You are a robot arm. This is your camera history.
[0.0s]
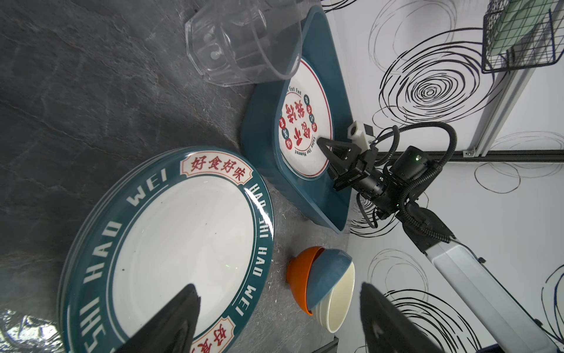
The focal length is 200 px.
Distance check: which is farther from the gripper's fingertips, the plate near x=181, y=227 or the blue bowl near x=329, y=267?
the blue bowl

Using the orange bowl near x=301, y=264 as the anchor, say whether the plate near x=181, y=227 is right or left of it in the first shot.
left

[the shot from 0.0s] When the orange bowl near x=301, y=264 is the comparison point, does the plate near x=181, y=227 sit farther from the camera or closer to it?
closer

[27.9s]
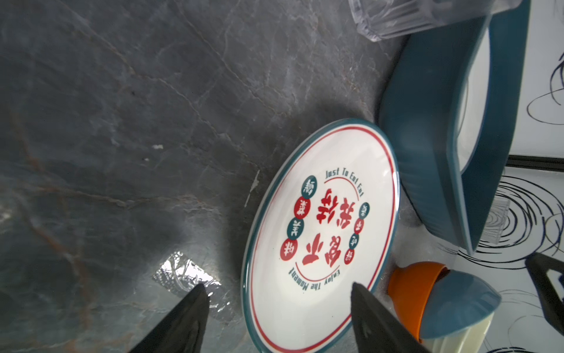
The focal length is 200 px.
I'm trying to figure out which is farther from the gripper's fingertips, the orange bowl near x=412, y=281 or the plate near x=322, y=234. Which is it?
the orange bowl

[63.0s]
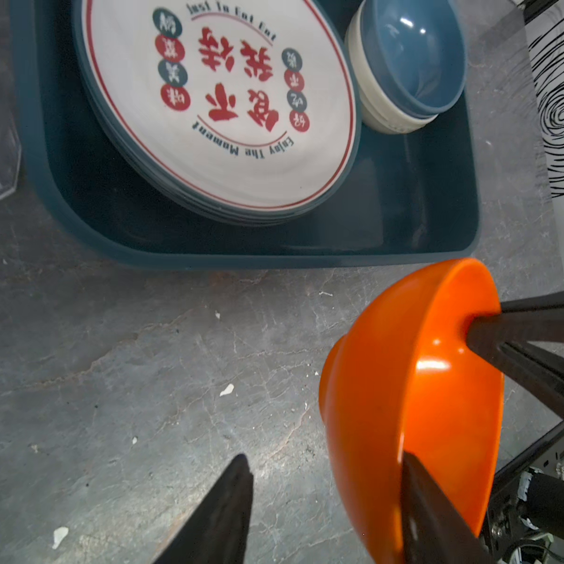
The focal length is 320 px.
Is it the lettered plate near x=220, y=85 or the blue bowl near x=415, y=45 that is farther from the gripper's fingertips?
the blue bowl

